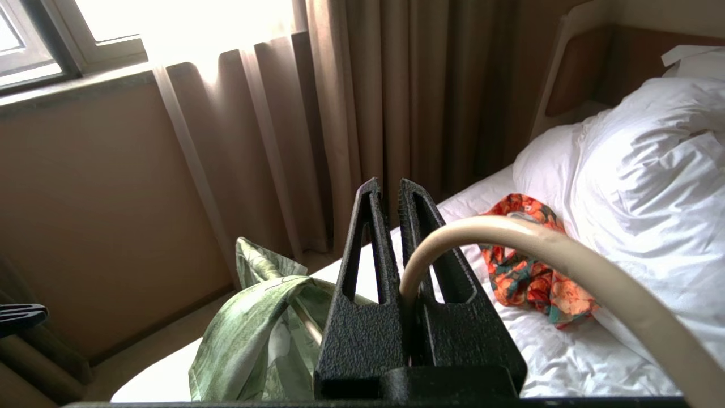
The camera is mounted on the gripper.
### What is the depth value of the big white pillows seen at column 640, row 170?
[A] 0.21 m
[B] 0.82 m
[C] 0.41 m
[B] 0.82 m

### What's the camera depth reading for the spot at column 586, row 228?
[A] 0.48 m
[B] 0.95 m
[B] 0.95 m

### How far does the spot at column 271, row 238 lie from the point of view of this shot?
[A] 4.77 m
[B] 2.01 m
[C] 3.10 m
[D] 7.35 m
[B] 2.01 m

